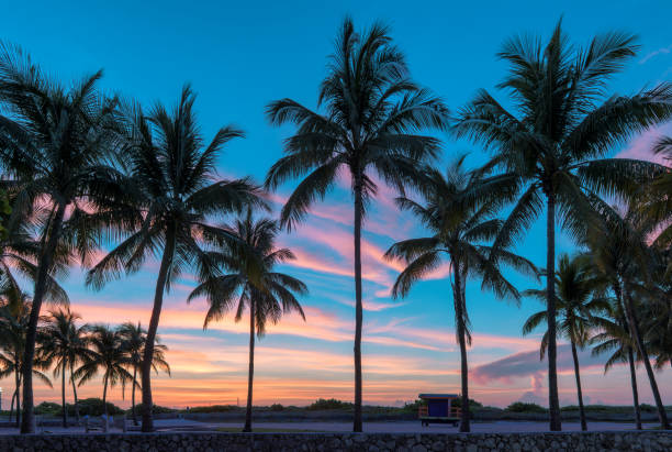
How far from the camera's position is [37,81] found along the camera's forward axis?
1617 cm

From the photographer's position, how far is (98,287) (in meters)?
18.6

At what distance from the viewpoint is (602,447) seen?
13484 millimetres

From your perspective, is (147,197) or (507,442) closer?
(507,442)

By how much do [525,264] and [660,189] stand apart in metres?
7.36

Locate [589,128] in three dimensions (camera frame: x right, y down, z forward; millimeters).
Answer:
(7313, -2824, 15953)

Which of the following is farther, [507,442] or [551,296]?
[551,296]

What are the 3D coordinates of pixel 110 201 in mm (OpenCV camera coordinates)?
(-7114, -762, 17406)

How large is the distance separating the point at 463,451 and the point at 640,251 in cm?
809

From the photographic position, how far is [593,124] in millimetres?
15750

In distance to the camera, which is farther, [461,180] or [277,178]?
[461,180]

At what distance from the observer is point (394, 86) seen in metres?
18.1

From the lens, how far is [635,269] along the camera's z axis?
26.6 m

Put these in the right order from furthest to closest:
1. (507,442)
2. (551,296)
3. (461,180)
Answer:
(461,180), (551,296), (507,442)

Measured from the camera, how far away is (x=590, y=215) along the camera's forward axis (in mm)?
14930

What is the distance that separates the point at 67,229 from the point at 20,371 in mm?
30849

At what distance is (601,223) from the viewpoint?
14680 mm

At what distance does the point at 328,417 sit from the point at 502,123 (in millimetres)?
26250

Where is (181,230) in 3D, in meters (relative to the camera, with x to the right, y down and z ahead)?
(-5.16, 0.15, 18.45)

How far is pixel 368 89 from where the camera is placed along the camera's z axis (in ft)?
58.7

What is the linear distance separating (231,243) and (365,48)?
303 inches

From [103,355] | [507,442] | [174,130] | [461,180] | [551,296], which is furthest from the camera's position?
[103,355]

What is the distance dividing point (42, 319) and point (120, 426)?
9.42 meters
